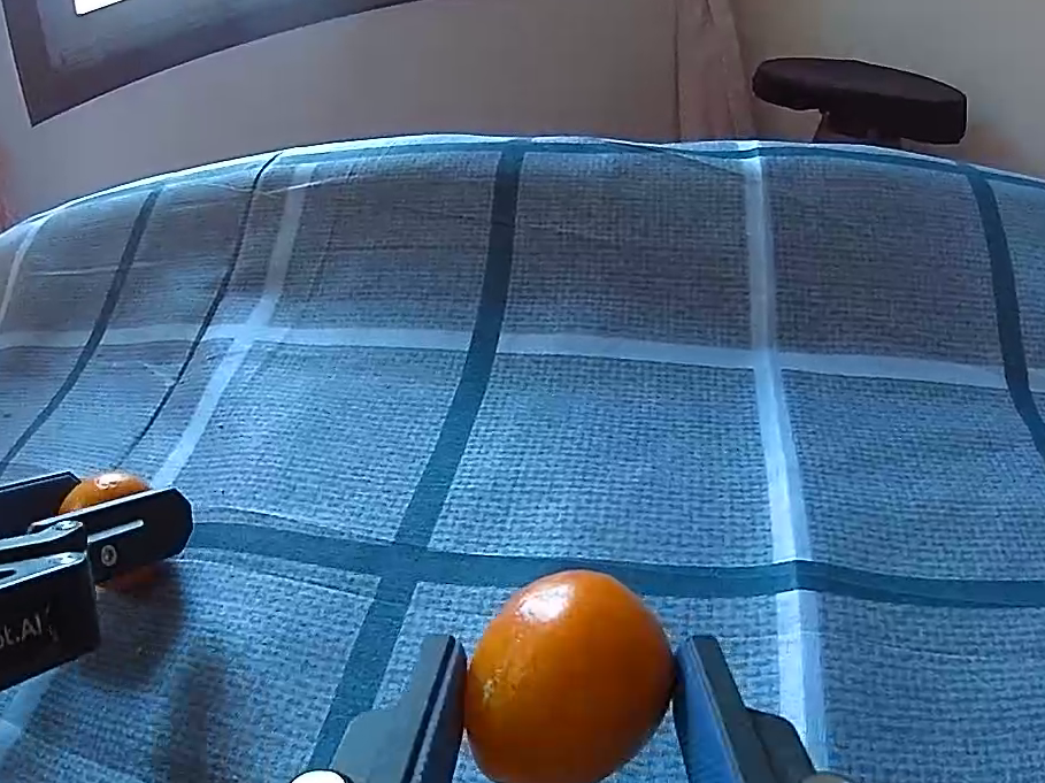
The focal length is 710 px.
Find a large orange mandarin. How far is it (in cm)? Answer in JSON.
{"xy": [571, 668], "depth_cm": 10.8}
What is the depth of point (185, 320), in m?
0.29
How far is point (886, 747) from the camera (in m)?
0.14
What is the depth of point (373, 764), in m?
0.08
